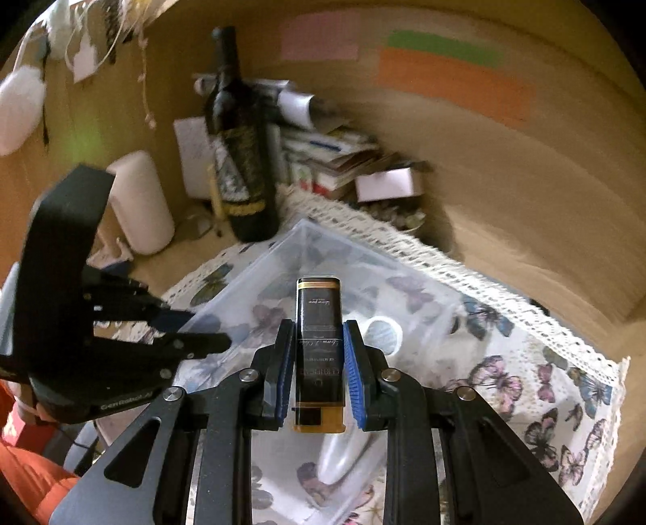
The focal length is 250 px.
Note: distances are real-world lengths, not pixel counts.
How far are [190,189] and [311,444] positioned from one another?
41.8 cm

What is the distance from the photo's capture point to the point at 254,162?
26.8cm

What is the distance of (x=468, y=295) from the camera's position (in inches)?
10.39

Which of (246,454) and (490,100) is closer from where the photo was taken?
(246,454)

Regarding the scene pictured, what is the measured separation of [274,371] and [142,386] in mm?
78

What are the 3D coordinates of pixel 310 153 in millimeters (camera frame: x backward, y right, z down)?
(-268, -8, -133)

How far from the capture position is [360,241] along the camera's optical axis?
0.31 meters

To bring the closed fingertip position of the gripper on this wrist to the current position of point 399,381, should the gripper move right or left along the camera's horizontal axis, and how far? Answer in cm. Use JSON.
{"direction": "right", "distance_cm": 2.7}

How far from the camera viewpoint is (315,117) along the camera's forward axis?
0.31 meters

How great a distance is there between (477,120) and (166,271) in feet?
1.51

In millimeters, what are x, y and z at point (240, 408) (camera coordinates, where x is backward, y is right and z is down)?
(-63, -23, 42)

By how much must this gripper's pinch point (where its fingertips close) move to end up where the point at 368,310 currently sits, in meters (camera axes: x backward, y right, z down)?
(-0.129, 0.053, 0.008)

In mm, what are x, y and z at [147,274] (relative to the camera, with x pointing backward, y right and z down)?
(-309, -253, 9)

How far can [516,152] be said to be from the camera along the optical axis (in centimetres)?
20.6

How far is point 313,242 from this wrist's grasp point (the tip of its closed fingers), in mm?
130

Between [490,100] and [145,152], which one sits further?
[145,152]

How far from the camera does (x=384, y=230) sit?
28.7cm

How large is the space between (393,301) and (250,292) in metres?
0.15

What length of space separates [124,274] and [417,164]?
0.45m

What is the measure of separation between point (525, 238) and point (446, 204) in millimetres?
129

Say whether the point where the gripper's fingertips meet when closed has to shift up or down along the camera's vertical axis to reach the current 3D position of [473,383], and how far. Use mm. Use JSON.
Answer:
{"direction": "down", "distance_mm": 80}

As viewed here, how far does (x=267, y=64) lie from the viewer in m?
0.34

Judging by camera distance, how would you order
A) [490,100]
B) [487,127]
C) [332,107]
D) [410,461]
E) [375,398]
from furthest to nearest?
1. [332,107]
2. [487,127]
3. [490,100]
4. [375,398]
5. [410,461]

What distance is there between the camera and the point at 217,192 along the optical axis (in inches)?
13.85

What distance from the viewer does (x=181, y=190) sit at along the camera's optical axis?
1.237ft

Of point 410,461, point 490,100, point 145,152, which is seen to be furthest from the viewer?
point 145,152

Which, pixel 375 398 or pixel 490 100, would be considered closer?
pixel 375 398
